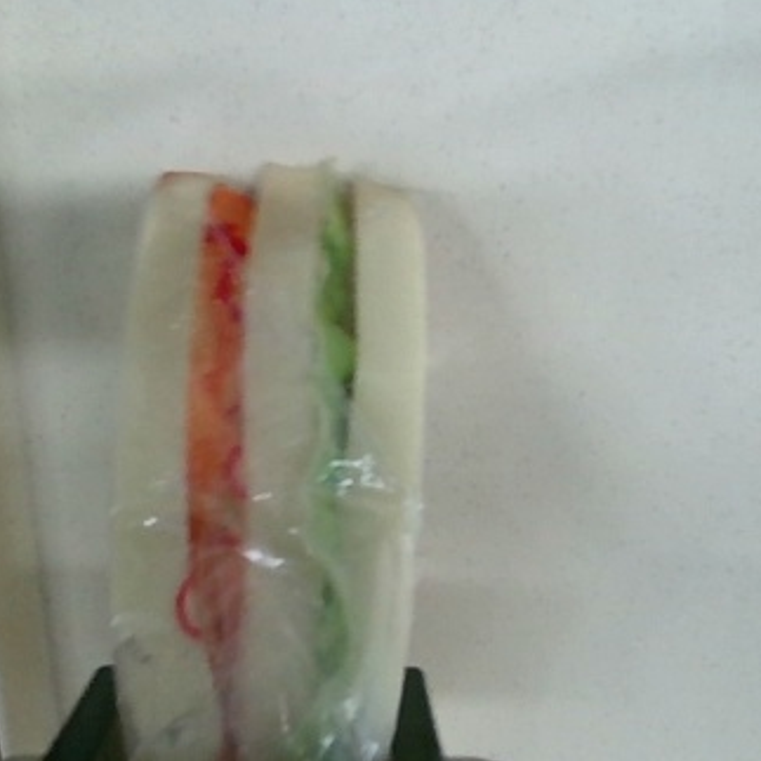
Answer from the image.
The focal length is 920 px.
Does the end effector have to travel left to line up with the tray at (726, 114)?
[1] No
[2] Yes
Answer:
1
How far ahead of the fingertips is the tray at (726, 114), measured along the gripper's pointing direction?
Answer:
1.5 cm
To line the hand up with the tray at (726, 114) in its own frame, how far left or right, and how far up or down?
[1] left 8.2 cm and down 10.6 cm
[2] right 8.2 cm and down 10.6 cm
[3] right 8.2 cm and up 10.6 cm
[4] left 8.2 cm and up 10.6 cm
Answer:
3
